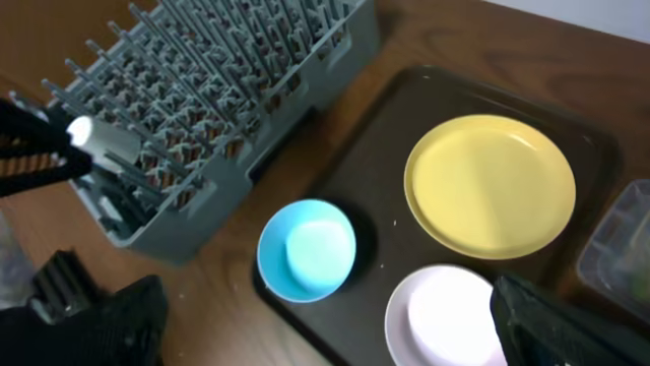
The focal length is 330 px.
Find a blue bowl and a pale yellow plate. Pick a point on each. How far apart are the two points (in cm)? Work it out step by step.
Blue bowl: pixel (308, 243), depth ≈ 42.9 cm
Pale yellow plate: pixel (491, 183), depth ≈ 40.3 cm
Gap in the image plane ≈ 23.9 cm
Depth gap = 42.9 - 40.3 = 2.6 cm
Straight-line distance = √(gap in the image plane² + depth gap²) = √(23.9² + 2.6²) = 24.0 cm
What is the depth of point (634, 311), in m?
0.315
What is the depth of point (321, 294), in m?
0.379
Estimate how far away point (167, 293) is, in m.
0.460
